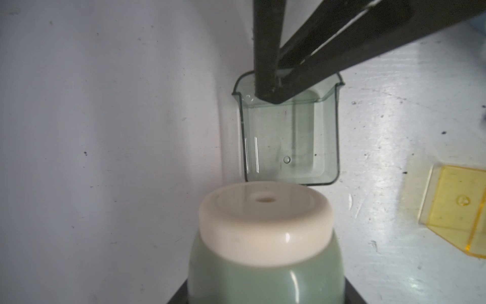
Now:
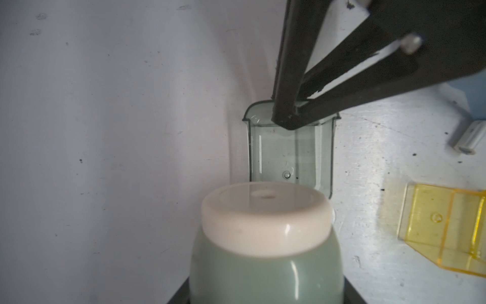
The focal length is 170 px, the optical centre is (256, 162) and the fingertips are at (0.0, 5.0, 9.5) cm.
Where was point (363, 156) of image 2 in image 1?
[385, 136]
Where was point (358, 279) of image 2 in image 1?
[374, 262]
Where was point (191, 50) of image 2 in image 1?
[188, 22]
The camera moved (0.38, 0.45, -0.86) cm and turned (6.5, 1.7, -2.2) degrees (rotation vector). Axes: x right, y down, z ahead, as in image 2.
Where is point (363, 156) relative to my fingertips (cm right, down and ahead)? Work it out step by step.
Match in image 1: (385, 136)
Lens distortion: small
With the camera's turn undone = (385, 136) rotated by (-6.5, -1.7, 2.2) degrees = (377, 161)
Disparity in x = 377 - 363 = 14 px
Pixels from centre = 377 - 256 = 121 px
Depth = (focal length * move right - pixels from centre * move ahead) / disparity = (170 * 0.38 - 121 * (-0.86)) / 14 = (64.6 - (-104.06)) / 14 = 168.66 / 14 = 12.0 cm
Right of the camera = (x - centre x) * depth / focal length = (363 - 256) * 12.0 / 170 = 7.6 cm
Down from the camera = (y - centre y) * depth / focal length = (156 - 162) * 12.0 / 170 = -0.4 cm
From the fingertips = (right, down, depth) - fingertips = (7.6, -0.4, 12.0) - (0.0, 5.0, 9.5) = (7.6, -5.4, 2.5) cm
Between the fingers? no
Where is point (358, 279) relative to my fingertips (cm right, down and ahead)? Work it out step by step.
Match in image 1: (374, 262)
Lens distortion: small
With the camera's turn undone = (374, 262) rotated by (-6.5, -1.7, 2.2) degrees = (371, 292)
Disparity in x = 371 - 358 = 13 px
Pixels from centre = 371 - 256 = 115 px
Depth = (focal length * move right - pixels from centre * move ahead) / disparity = (170 * 0.38 - 115 * (-0.86)) / 13 = (64.6 - (-98.9)) / 13 = 163.5 / 13 = 12.6 cm
Right of the camera ≈ 7.5 cm
Down from the camera ≈ 8.1 cm
From the fingertips = (right, down, depth) - fingertips = (7.5, 8.1, 12.6) - (0.0, 5.0, 9.5) = (7.5, 3.1, 3.1) cm
Between the fingers? no
